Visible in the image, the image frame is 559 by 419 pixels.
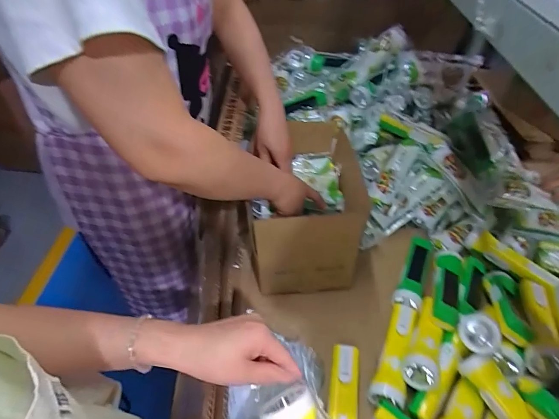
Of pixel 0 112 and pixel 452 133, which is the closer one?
pixel 452 133

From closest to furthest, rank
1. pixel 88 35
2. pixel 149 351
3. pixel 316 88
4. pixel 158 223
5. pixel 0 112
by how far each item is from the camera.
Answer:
pixel 88 35
pixel 149 351
pixel 158 223
pixel 316 88
pixel 0 112

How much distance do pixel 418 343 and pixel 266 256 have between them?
0.275m

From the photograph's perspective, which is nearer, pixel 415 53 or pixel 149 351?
pixel 149 351

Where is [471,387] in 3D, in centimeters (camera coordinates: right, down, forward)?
(28.2, 26.1, 47.4)

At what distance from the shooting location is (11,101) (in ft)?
5.078

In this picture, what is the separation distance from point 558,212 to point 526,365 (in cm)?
32.4

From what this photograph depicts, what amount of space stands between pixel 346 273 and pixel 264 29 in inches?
29.01

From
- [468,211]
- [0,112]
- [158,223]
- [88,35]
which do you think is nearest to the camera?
[88,35]

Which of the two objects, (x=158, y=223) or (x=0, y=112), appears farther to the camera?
(x=0, y=112)

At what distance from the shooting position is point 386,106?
0.806 m

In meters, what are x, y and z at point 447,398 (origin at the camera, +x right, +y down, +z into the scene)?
(0.252, 0.283, 0.487)

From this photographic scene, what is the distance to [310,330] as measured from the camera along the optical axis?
0.643 m

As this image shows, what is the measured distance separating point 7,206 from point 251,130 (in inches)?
55.13

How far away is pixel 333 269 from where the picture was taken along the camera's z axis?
0.586 m

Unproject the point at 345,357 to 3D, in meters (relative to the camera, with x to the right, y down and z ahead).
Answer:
(0.105, 0.231, 0.523)

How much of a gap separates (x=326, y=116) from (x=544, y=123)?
60.4cm

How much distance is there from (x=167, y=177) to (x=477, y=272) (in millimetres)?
594

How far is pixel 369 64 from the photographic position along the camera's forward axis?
2.717 ft

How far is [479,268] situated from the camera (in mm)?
625

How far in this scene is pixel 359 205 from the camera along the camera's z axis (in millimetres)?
500

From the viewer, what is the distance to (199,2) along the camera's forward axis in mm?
448

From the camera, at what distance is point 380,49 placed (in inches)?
31.19
